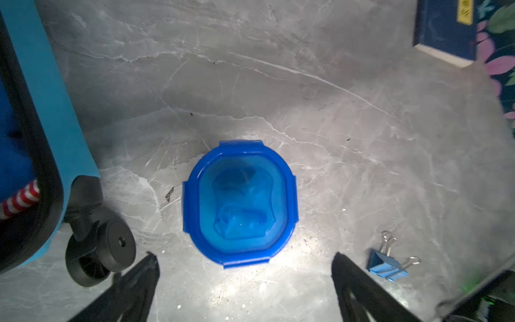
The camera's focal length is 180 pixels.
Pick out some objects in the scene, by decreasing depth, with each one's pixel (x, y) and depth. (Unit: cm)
1. dark blue book: [445, 30]; 36.7 cm
2. blue binder clip: [380, 264]; 28.9 cm
3. blue suitcase: [66, 173]; 16.2 cm
4. blue plastic container: [239, 205]; 13.2 cm

